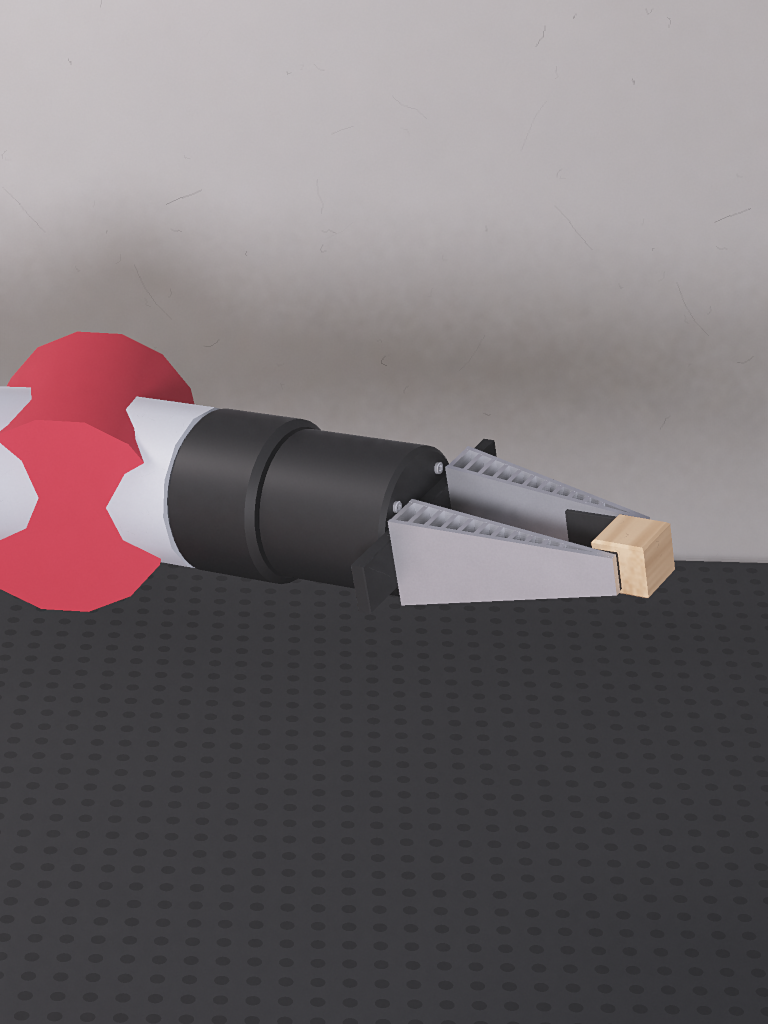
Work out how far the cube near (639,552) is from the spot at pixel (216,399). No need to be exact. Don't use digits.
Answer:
twenty-five inches
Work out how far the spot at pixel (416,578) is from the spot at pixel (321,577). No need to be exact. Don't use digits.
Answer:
two inches
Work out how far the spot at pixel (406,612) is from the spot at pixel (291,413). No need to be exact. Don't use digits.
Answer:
six inches
